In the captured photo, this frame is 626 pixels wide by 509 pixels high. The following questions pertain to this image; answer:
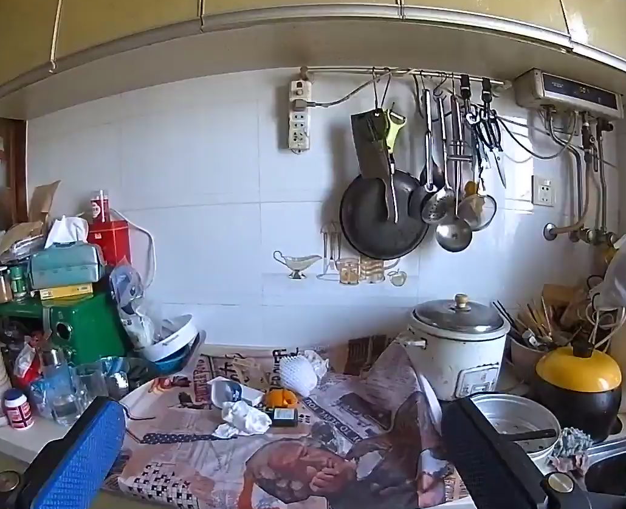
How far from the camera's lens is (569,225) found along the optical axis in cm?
92.1

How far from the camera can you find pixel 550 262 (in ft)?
3.100

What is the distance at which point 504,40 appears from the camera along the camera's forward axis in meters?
0.619

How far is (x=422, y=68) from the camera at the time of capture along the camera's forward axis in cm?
85.8

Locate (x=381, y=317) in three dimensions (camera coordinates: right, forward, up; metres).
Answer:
(0.188, 1.001, -0.169)

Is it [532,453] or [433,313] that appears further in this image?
[433,313]

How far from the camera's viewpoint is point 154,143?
957mm

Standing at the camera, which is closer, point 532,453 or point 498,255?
point 532,453

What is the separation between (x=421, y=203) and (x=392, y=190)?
85mm

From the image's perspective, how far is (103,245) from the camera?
91.6cm

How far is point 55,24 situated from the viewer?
0.624m

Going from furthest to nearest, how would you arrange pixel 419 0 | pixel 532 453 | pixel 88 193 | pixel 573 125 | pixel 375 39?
1. pixel 88 193
2. pixel 573 125
3. pixel 375 39
4. pixel 419 0
5. pixel 532 453

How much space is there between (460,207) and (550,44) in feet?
1.526

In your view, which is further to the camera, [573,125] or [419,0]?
[573,125]

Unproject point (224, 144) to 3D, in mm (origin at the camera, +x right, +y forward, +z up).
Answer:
(-229, 950, 297)

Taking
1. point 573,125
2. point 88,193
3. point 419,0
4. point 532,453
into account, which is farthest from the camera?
point 88,193

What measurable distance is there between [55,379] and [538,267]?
1.271 metres

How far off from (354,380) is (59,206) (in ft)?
3.407

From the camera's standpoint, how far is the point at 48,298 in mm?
776

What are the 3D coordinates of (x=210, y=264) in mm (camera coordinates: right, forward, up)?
(-280, 1002, -24)

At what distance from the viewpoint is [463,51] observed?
28.35 inches

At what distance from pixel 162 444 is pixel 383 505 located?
434 mm

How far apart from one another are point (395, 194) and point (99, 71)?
2.563 feet
